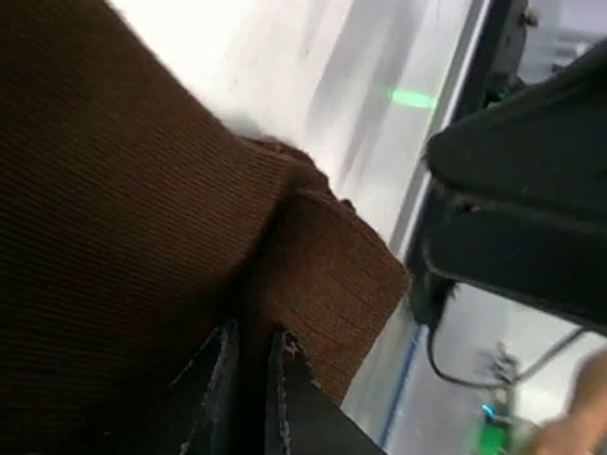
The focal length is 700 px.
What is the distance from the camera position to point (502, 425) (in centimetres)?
85.5

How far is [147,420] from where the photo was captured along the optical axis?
92 mm

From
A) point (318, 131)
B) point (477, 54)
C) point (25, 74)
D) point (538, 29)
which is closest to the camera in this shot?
point (25, 74)

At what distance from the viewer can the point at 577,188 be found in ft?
0.490

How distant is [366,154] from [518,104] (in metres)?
0.082

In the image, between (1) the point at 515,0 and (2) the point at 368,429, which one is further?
(1) the point at 515,0

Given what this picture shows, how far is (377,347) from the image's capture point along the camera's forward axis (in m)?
0.293

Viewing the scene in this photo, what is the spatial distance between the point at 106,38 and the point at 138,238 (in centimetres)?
3.2

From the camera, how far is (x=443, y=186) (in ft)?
0.527

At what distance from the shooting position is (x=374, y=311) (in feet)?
0.540

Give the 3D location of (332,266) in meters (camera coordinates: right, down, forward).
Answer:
(0.006, 0.009, 0.154)

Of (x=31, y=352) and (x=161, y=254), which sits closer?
(x=31, y=352)

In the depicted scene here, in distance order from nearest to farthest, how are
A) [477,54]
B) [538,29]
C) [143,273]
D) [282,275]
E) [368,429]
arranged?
[143,273] < [282,275] < [368,429] < [477,54] < [538,29]

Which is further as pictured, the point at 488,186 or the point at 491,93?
the point at 491,93

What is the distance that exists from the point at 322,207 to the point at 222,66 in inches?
1.43

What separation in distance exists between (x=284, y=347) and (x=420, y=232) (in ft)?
0.636

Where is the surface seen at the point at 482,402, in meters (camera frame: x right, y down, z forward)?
(0.193, 0.189, 0.748)

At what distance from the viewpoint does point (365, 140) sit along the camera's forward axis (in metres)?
0.233

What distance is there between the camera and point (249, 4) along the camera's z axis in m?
0.148

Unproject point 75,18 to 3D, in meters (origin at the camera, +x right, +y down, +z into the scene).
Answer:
(-0.030, -0.028, 0.093)

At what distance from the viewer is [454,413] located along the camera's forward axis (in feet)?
1.797

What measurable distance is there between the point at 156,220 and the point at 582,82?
102mm

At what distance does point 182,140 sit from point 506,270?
11.8 centimetres
